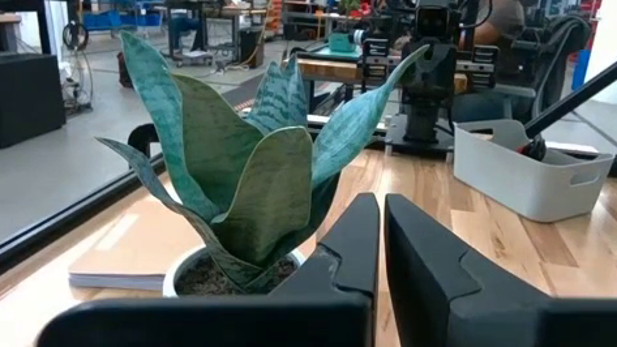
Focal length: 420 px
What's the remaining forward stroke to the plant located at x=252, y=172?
Along where the gripper points, the separation between its tips and the plant located at x=252, y=172 is 8.4 centimeters.
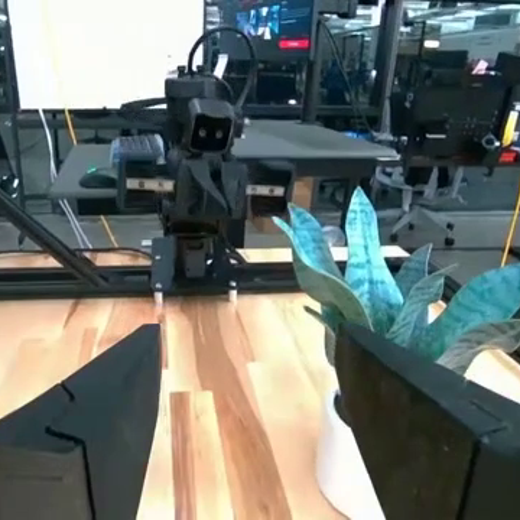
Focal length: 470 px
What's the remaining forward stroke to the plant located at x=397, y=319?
Along where the gripper points, the separation between its tips and the plant located at x=397, y=319 is 16.8 centimeters.
